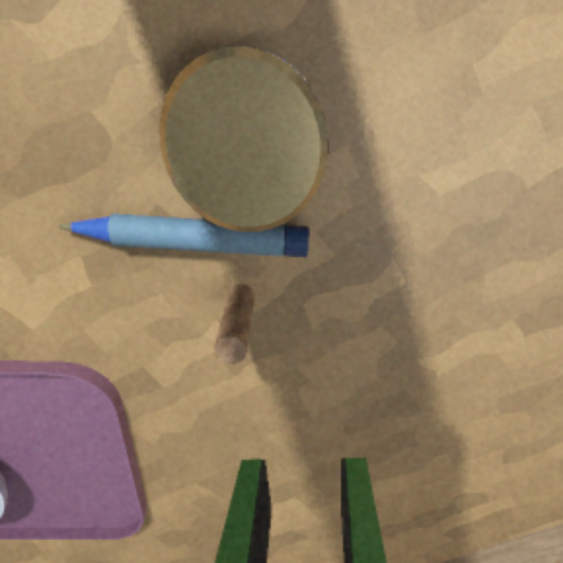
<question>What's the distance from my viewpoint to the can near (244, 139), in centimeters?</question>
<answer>24.8</answer>
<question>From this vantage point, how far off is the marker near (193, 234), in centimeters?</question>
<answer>28.6</answer>
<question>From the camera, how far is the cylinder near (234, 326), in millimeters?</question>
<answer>263</answer>
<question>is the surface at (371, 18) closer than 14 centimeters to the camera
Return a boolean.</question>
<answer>false</answer>
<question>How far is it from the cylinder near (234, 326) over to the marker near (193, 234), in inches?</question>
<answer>2.4</answer>
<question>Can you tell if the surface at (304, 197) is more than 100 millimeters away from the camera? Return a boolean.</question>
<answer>true</answer>
